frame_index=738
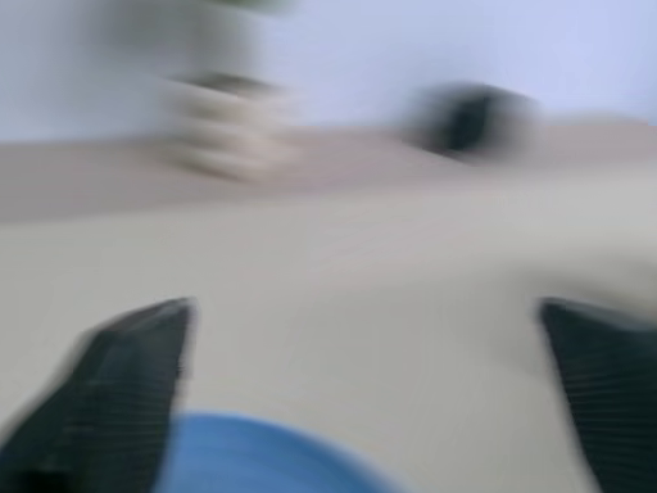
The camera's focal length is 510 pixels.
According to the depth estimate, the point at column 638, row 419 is seven centimetres from the camera.
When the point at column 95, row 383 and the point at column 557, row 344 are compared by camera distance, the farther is the point at column 557, row 344.
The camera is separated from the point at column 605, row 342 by eight centimetres.
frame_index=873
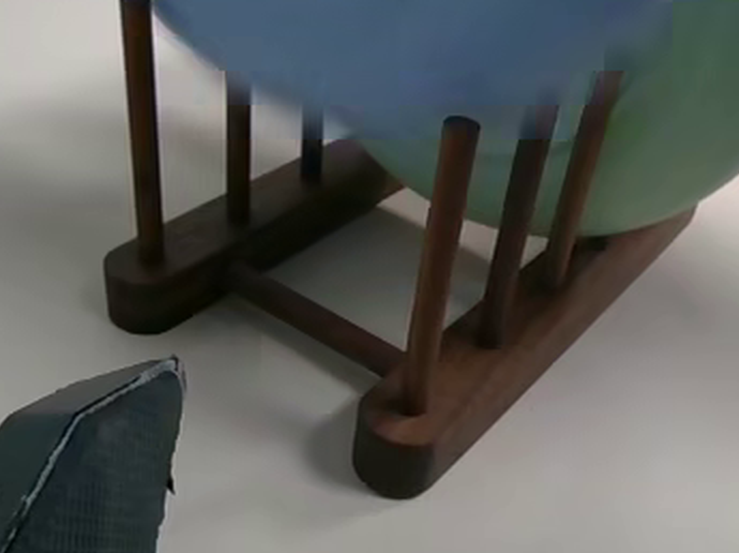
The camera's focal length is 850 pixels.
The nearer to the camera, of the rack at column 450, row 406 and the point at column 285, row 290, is the rack at column 450, row 406.
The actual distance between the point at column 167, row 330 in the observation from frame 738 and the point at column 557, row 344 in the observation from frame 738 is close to seven centimetres.
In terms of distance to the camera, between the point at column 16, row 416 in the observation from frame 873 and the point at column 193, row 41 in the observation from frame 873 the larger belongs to the point at column 193, row 41 in the observation from frame 873.
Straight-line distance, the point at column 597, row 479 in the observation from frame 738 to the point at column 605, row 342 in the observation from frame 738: two centimetres.
